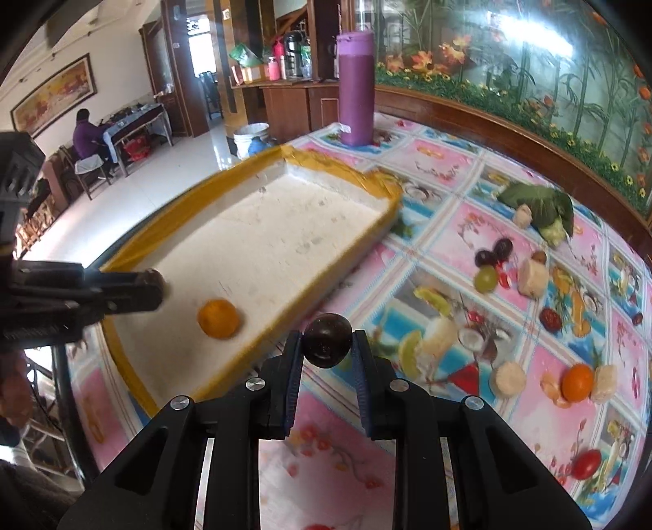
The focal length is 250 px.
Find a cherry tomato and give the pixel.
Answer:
[587,464]

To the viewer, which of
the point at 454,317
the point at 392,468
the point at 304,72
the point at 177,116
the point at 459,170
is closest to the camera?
the point at 392,468

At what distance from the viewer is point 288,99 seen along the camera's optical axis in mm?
1250

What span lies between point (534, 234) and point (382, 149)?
0.952ft

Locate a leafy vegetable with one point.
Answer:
(537, 206)

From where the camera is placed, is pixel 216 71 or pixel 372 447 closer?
pixel 372 447

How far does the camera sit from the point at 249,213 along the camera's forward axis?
285 millimetres

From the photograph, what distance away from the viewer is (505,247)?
0.697ft

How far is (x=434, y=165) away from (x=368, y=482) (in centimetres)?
42.5

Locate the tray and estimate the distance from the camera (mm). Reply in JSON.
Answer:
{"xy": [122, 254], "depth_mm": 203}

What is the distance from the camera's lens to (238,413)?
61 millimetres

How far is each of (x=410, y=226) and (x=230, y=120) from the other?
2.314 metres

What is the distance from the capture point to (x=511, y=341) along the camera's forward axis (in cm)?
16.7

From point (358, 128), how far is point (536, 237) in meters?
0.337

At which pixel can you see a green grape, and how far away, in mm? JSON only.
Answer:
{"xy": [485, 278], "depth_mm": 191}

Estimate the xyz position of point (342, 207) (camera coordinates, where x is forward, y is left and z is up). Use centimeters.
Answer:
(28.1, -2.1, 7.4)

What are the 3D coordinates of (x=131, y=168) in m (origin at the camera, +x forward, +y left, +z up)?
(2.545, 2.732, 1.470)

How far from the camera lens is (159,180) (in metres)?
2.096

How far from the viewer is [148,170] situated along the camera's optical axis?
7.794 feet

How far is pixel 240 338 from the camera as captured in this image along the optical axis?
0.610 ft

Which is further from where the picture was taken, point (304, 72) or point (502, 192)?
point (304, 72)
